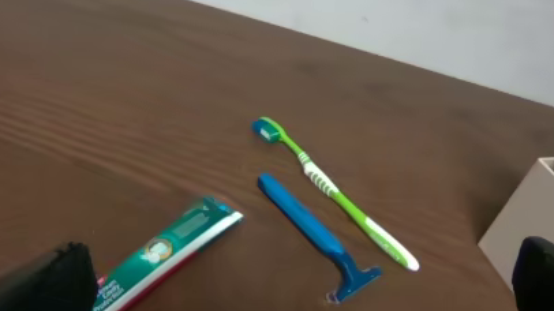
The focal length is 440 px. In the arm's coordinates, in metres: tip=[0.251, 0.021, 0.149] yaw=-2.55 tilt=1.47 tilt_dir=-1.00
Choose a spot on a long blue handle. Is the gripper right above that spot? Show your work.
Long blue handle: pixel (322, 239)
Spot straight below the gripper: below the image
Offset right in the image ≈ 0.059 m
Offset up in the image ≈ 0.143 m
Image right, in the arm's axes = (cos(yaw), sin(yaw)) = (cos(-2.55), sin(-2.55)) = (-0.830, -0.558)
Image up, in the arm's axes = (-sin(yaw), cos(yaw)) = (0.558, -0.830)
Move = offset right × image right + offset up × image up = 0.059 × (-0.830, -0.558) + 0.143 × (0.558, -0.830) = (0.031, -0.152) m
Goal = tip + move = (0.251, 0.021) + (0.031, -0.152) = (0.282, -0.131) m
Length of the move = √(0.031² + (-0.152)²) = 0.155 m
Lined up (within 0.02 m)? 0.155 ≥ 0.02, so no
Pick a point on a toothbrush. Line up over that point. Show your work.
Toothbrush: pixel (268, 130)
Spot straight below the gripper: below the image
Offset right in the image ≈ 0.016 m
Offset up in the image ≈ 0.262 m
Image right, in the arm's axes = (cos(yaw), sin(yaw)) = (cos(-2.55), sin(-2.55)) = (-0.830, -0.558)
Image up, in the arm's axes = (-sin(yaw), cos(yaw)) = (0.558, -0.830)
Move = offset right × image right + offset up × image up = 0.016 × (-0.830, -0.558) + 0.262 × (0.558, -0.830) = (0.133, -0.226) m
Goal = tip + move = (0.251, 0.021) + (0.133, -0.226) = (0.384, -0.205) m
Length of the move = √(0.133² + (-0.226)²) = 0.262 m
Lined up before the move (within 0.02 m)? 0.262 ≥ 0.02, so no
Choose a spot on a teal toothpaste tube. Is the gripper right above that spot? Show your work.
Teal toothpaste tube: pixel (210, 216)
Spot straight below the gripper: below the image
Offset right in the image ≈ -0.017 m
Offset up in the image ≈ 0.150 m
Image right, in the arm's axes = (cos(yaw), sin(yaw)) = (cos(-2.55), sin(-2.55)) = (-0.830, -0.558)
Image up, in the arm's axes = (-sin(yaw), cos(yaw)) = (0.558, -0.830)
Move = offset right × image right + offset up × image up = -0.017 × (-0.830, -0.558) + 0.150 × (0.558, -0.830) = (0.098, -0.115) m
Goal = tip + move = (0.251, 0.021) + (0.098, -0.115) = (0.349, -0.094) m
Length of the move = √(0.098² + (-0.115)²) = 0.151 m
Lined up (within 0.02 m)? 0.151 ≥ 0.02, so no
